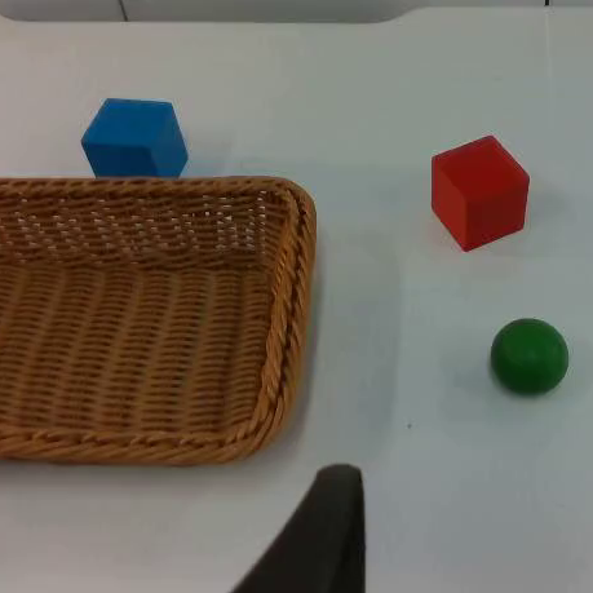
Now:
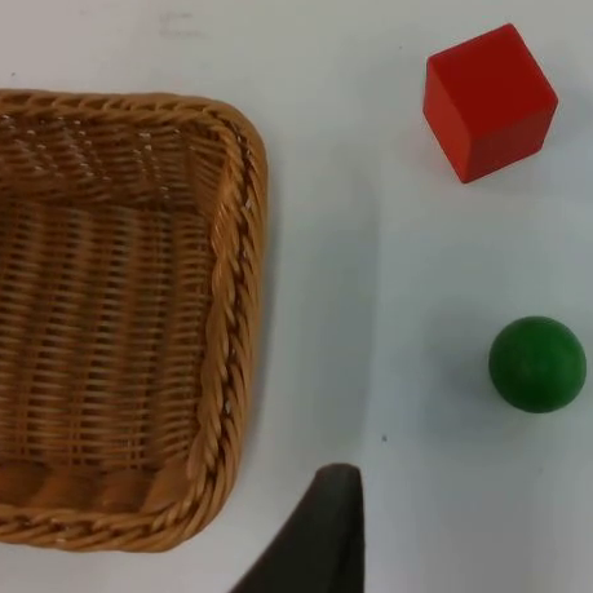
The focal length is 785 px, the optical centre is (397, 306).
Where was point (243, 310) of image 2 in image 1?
[298, 300]
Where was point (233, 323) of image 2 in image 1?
[290, 309]
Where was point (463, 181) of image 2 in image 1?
[464, 249]
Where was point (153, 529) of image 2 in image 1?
[226, 442]
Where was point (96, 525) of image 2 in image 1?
[181, 441]
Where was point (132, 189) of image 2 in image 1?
[213, 254]
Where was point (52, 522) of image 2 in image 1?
[147, 441]
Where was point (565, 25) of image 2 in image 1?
[536, 153]
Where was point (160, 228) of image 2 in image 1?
[232, 280]
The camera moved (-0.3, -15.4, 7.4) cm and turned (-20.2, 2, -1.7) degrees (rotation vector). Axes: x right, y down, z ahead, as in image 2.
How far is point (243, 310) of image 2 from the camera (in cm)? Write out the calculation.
Same point in image 1: (298, 300)
Lens distortion: small
Without the rotation = (298, 300) rotated by (20.2, -2, 1.7) degrees = (266, 6)
Parallax in y = 6 − 310 = -304 px
Pixels from centre = 6 − 306 = -300 px
Depth = (focal length × move down − pixels from centre × move ahead) / parallax = (785 × (-15.4) − (-300) × 7.4) / (-304) = (-12089 − (-2220)) / (-304) = -9869 / (-304) = 32.5 cm
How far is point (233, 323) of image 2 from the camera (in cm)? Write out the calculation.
Same point in image 1: (290, 309)
Lens distortion: small
Without the rotation = (290, 309) rotated by (20.2, -2, 1.7) degrees = (258, 16)
Parallax in y = 16 − 323 = -307 px
Pixels from centre = 16 − 306 = -290 px
Depth = (focal length × move down − pixels from centre × move ahead) / parallax = (785 × (-15.4) − (-290) × 7.4) / (-307) = (-12089 − (-2146)) / (-307) = -9943 / (-307) = 32.4 cm
